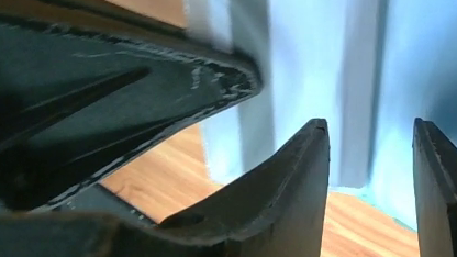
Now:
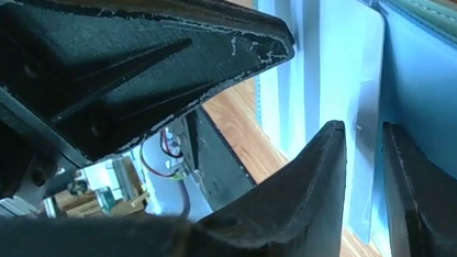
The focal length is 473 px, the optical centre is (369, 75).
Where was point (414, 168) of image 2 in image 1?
on the gripper
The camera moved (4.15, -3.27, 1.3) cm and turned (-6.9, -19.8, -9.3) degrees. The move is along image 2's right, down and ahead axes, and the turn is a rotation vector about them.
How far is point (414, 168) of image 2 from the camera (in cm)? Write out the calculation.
In image 1: it moves with the camera, so can't triangulate
Depth ≈ 10.1 cm
